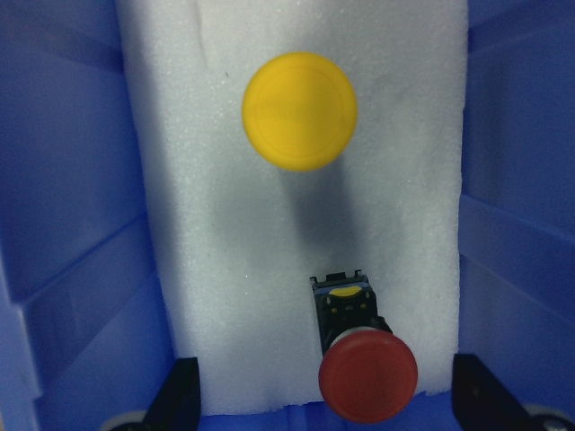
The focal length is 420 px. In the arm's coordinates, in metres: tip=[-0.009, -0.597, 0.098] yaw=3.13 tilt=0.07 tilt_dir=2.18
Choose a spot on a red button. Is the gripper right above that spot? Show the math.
Red button: pixel (368, 370)
Where the gripper would land: (322, 366)
Error right in the image ≈ 0.017 m
Error up in the image ≈ 0.000 m
Image right, in the arm's axes = (cos(yaw), sin(yaw)) = (cos(3.13), sin(3.13)) = (-1.000, 0.012)
Image up, in the arm's axes = (-sin(yaw), cos(yaw)) = (-0.012, -1.000)
Move = error right × image right + error up × image up = 0.017 × (-1.000, 0.012) + 0.000 × (-0.012, -1.000) = (-0.017, 0.000) m
New position = tip + move = (-0.009, -0.597) + (-0.017, 0.000) = (-0.026, -0.597) m
Length of the move = √((-0.017)² + 0.000²) = 0.017 m
Lined up (within 0.02 m)? 0.017 < 0.02, so yes
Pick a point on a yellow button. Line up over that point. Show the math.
Yellow button: pixel (300, 105)
Where the gripper would land: (322, 366)
Error right in the image ≈ -0.007 m
Error up in the image ≈ 0.097 m
Image right, in the arm's axes = (cos(yaw), sin(yaw)) = (cos(3.13), sin(3.13)) = (-1.000, 0.012)
Image up, in the arm's axes = (-sin(yaw), cos(yaw)) = (-0.012, -1.000)
Move = error right × image right + error up × image up = -0.007 × (-1.000, 0.012) + 0.097 × (-0.012, -1.000) = (0.006, -0.097) m
New position = tip + move = (-0.009, -0.597) + (0.006, -0.097) = (-0.003, -0.694) m
Length of the move = √(0.006² + (-0.097)²) = 0.097 m
Lined up before moving (within 0.02 m)? 0.097 ≥ 0.02, so no
